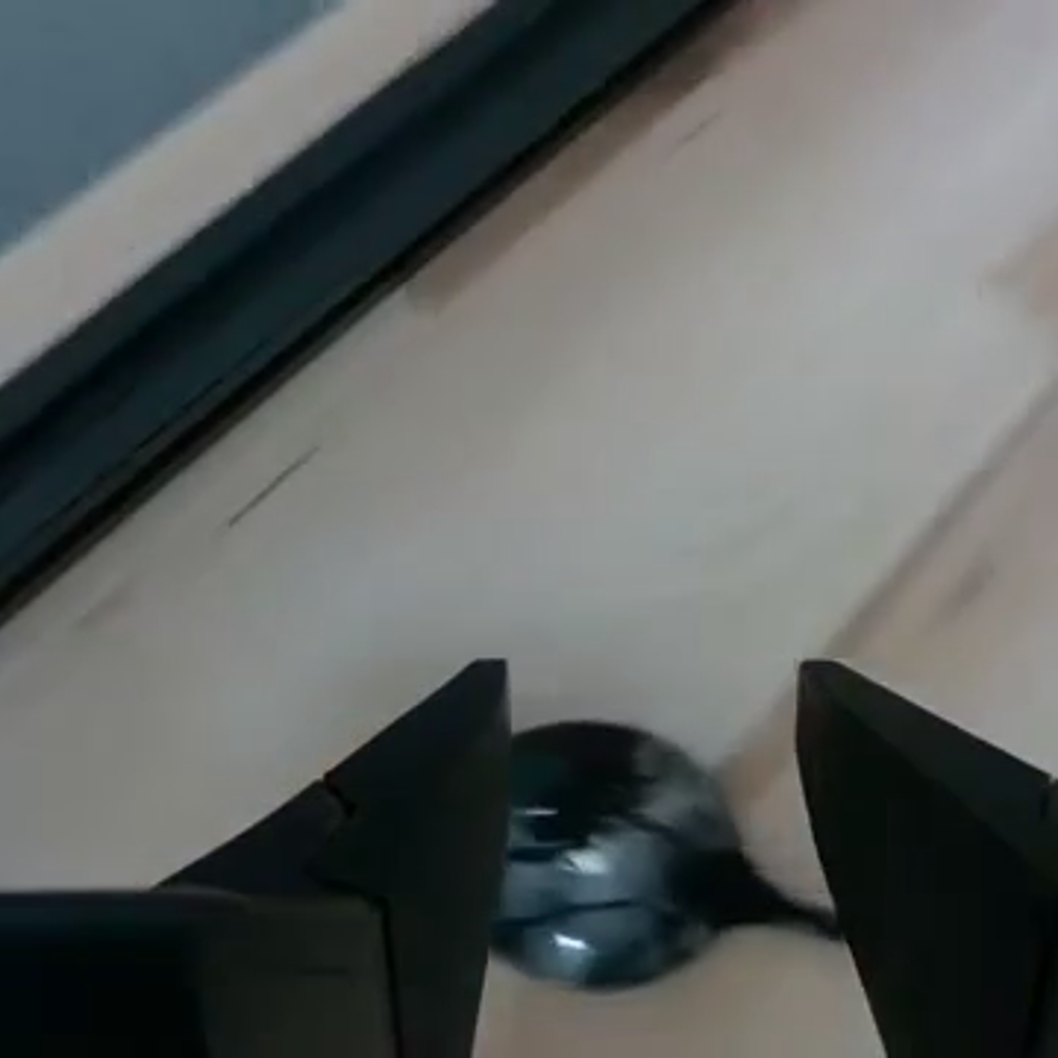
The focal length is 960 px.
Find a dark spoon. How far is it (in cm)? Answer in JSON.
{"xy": [589, 853], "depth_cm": 13.0}
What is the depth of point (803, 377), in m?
0.170
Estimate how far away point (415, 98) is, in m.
0.152
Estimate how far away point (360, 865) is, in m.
0.062
